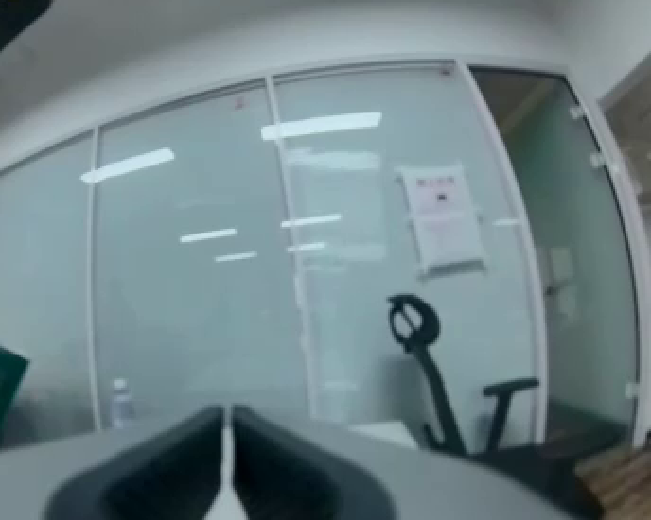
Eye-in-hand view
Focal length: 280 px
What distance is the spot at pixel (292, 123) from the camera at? 137.4 cm.
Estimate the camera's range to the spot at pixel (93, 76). 137.9 cm.
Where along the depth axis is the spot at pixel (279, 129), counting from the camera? 136.0 cm.
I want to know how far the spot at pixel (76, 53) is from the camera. 140.4 cm.
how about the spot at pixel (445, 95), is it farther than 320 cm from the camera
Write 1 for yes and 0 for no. 0
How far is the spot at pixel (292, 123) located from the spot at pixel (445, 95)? 85.3 cm.
